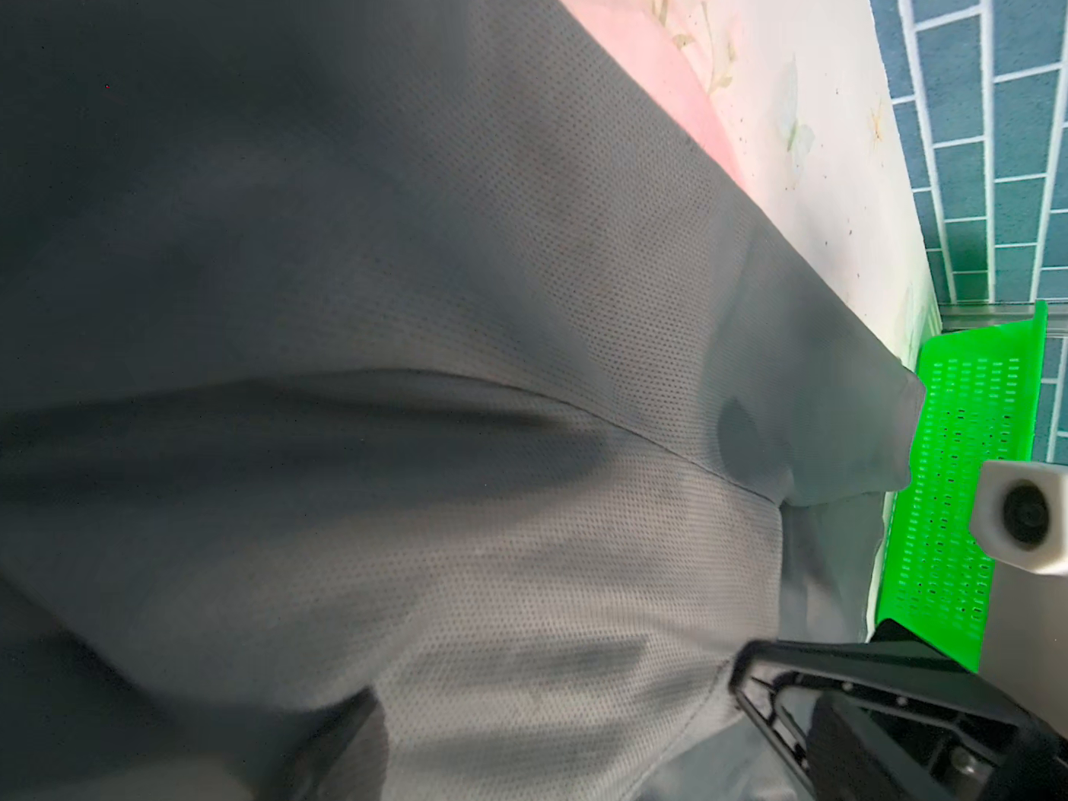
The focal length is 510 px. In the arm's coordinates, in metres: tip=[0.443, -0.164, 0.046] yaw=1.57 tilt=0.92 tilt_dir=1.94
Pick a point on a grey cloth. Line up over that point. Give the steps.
Grey cloth: pixel (376, 382)
Going straight down, the gripper lands at: (514, 671)
Error right in the picture ≈ -0.022 m
Error up in the picture ≈ 0.058 m
Picture right, in the arm's axes = (cos(yaw), sin(yaw)) = (cos(1.57), sin(1.57)) = (0.001, 1.000)
Picture up, in the arm's axes = (-sin(yaw), cos(yaw)) = (-1.000, 0.001)
Move = error right · picture right + error up · picture up = -0.022 · (0.001, 1.000) + 0.058 · (-1.000, 0.001) = (-0.058, -0.022) m
Goal = tip + move = (0.443, -0.164) + (-0.058, -0.022) = (0.385, -0.186) m
Length of the move = √((-0.058)² + (-0.022)²) = 0.062 m
Lined up before the move (within 0.02 m)? 0.062 ≥ 0.02, so no
